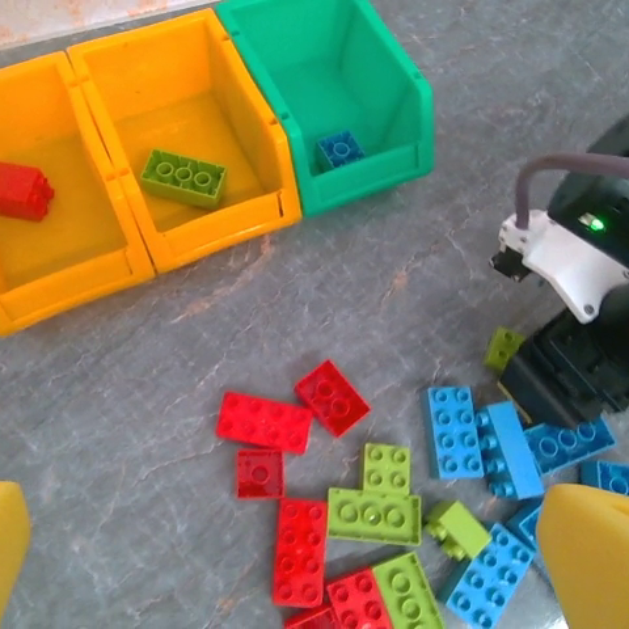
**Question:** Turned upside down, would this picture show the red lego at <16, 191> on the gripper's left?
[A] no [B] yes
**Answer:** A

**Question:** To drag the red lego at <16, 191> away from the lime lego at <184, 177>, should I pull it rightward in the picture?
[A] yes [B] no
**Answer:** B

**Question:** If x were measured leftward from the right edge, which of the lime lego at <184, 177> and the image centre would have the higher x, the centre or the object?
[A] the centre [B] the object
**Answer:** B

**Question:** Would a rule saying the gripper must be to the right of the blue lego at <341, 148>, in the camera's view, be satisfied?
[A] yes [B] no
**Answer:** B

